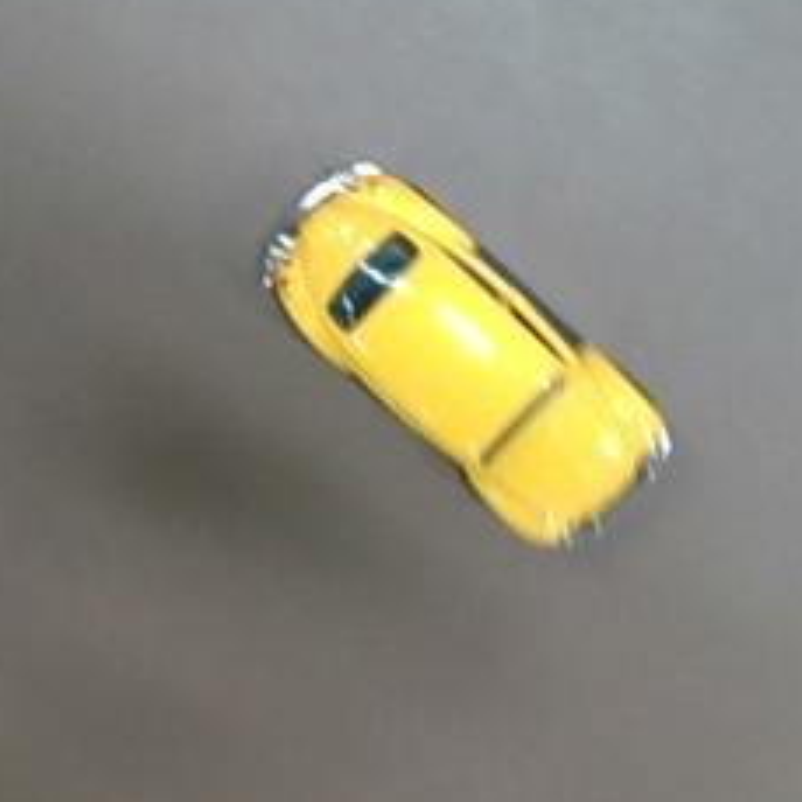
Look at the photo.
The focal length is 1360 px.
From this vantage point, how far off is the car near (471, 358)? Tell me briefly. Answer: It's about 0.315 meters away.
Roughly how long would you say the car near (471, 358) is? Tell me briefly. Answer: Approximately 0.106 meters.
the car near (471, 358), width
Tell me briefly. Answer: Around 0.043 meters across.
